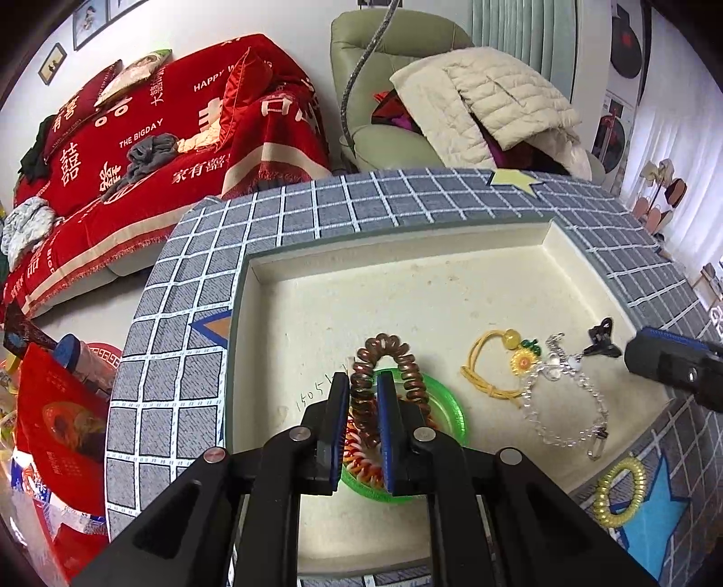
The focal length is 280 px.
(1) Which sits closer to the camera, pixel (286, 234) or pixel (588, 280), in this frame?
Solution: pixel (588, 280)
(2) I need the actual distance from pixel (378, 436) to pixel (286, 234), not the on-screen one. [cm] A rough figure will do.
Solution: 22
(3) Distance of pixel (331, 373) from the lens, in cm? A rough figure will do.
Solution: 17
(4) Range to pixel (430, 157), in cm? A rough figure will do.
Solution: 54
(5) Along the viewing direction, how far away is pixel (264, 466), in cm? A rough figure will do.
Solution: 6
(6) What's the z-distance of pixel (284, 288) from the camera, in cm? A rough figure will do.
Solution: 22
